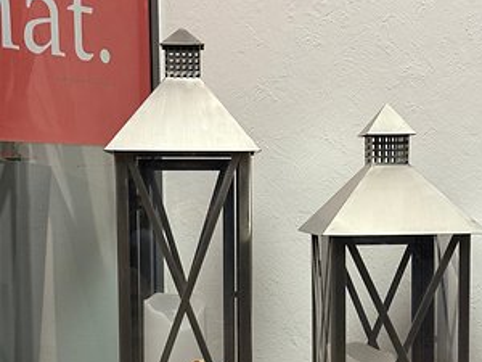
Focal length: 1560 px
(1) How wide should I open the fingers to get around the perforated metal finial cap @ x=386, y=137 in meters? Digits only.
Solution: 0.08
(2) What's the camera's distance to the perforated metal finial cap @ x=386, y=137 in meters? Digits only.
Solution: 2.63
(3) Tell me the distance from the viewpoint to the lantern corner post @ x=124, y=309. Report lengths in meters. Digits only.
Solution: 2.74
